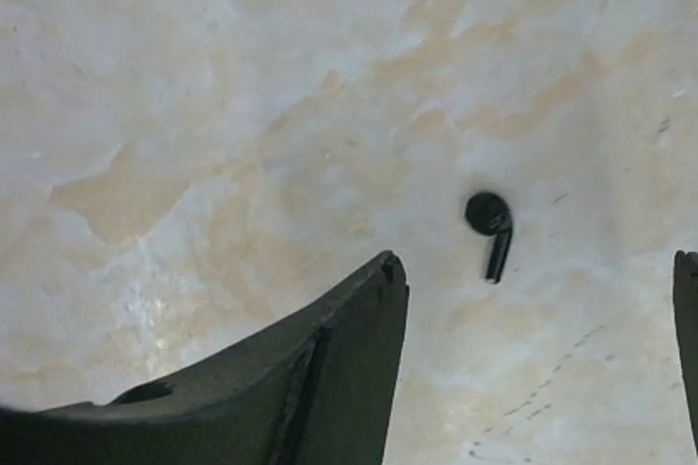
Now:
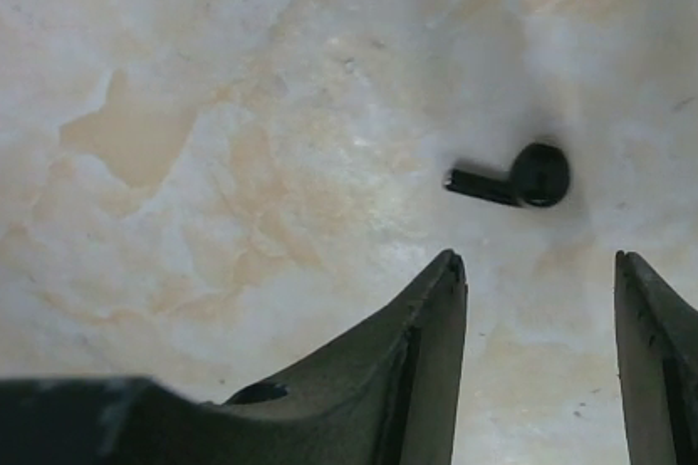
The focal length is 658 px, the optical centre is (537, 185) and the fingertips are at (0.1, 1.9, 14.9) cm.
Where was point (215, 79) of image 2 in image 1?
[214, 157]
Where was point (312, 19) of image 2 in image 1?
[306, 120]
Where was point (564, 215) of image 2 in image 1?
[474, 277]
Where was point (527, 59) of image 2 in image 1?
[458, 160]
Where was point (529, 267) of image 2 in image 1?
[444, 320]
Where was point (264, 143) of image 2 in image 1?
[243, 211]
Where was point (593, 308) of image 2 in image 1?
[491, 354]
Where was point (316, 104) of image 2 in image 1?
[295, 182]
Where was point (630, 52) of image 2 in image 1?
[526, 162]
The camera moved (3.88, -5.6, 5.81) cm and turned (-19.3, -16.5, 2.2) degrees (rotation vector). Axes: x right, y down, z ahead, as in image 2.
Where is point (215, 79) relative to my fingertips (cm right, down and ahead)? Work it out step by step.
Same point in image 1: (214, 157)
Lens distortion: small
With the camera's turn undone = (214, 157) rotated by (19.3, 16.5, -2.2) degrees = (408, -56)
Disparity in x = 408 - 215 = 193 px
Pixels from centre = 408 - 537 = -129 px
Depth = (focal length × move right - pixels from centre × move ahead) / disparity = (658 × 3.88 - (-129) × 5.81) / 193 = (2553.04 - (-749.49)) / 193 = 3302.53 / 193 = 17.1 cm
Right of the camera = (x - centre x) × depth / focal length = (215 - 537) × 17.1 / 658 = -8.4 cm
Down from the camera = (y - centre y) × depth / focal length = (79 - 185) × 17.1 / 658 = -2.8 cm
Offset = (right, down, depth) - fingertips = (-8.4, -2.8, 17.1) - (0.1, 1.9, 14.9) = (-8.5, -4.7, 2.2) cm
Is that point where the fingertips would close? no
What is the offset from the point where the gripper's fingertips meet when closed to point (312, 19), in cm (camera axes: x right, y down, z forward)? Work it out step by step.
Same point in image 1: (306, 120)
Lens distortion: small
With the camera's turn undone = (306, 120) rotated by (19.3, 16.5, -2.2) degrees = (488, -105)
Disparity in x = 488 - 312 = 176 px
Pixels from centre = 488 - 537 = -49 px
Depth = (focal length × move right - pixels from centre × move ahead) / disparity = (658 × 3.88 - (-49) × 5.81) / 176 = (2553.04 - (-284.69)) / 176 = 2837.73 / 176 = 16.1 cm
Right of the camera = (x - centre x) × depth / focal length = (312 - 537) × 16.1 / 658 = -5.5 cm
Down from the camera = (y - centre y) × depth / focal length = (19 - 185) × 16.1 / 658 = -4.1 cm
Offset = (right, down, depth) - fingertips = (-5.5, -4.1, 16.1) - (0.1, 1.9, 14.9) = (-5.6, -6.0, 1.2) cm
Is that point where the fingertips would close? no
